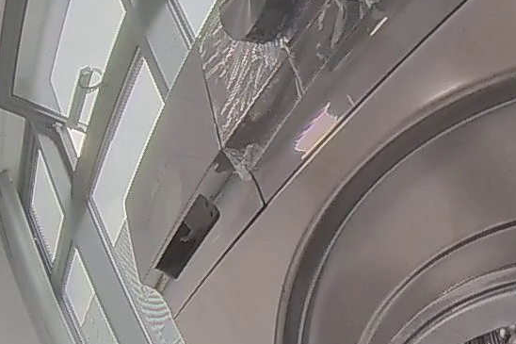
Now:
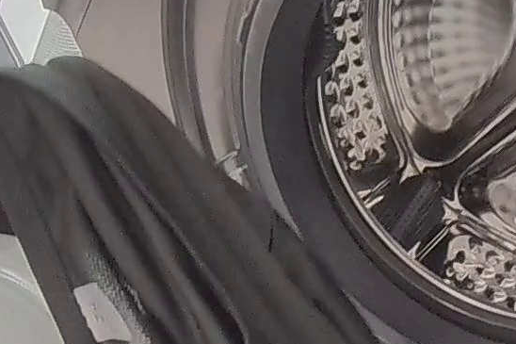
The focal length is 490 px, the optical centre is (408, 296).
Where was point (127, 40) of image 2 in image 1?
out of view
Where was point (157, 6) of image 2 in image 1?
[270, 328]
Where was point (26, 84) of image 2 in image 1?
moved
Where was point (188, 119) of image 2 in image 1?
out of view
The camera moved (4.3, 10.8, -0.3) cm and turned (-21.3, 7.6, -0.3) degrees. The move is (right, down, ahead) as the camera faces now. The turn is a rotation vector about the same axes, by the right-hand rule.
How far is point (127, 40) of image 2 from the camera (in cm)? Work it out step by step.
In image 1: out of view, so can't triangulate
Depth ≈ 32.0 cm
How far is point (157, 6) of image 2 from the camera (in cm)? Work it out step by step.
In image 1: (270, 328)
Lens distortion: too large to triangulate
Depth ≈ 28.1 cm
